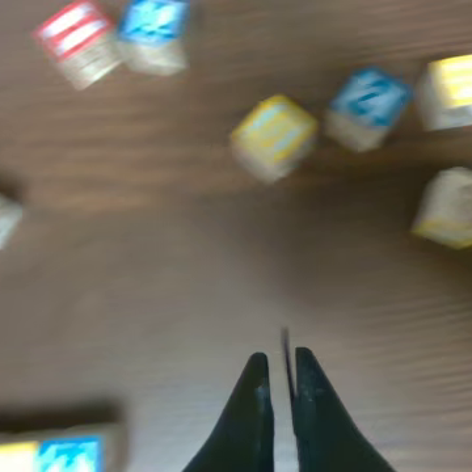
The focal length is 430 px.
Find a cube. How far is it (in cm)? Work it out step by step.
Pixel: (464, 91)
Edges: (456, 58), (469, 124)
Apparent span = sqrt((469 - 456)^2 + (124 - 58)^2) = 67 px
True span: about 3.9 cm
Depth = focal length * true span / apparent span = 430 * 3.9 / 67 = 25.0 cm
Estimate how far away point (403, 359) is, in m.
0.235
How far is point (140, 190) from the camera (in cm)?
26.1
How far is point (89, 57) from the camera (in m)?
0.258
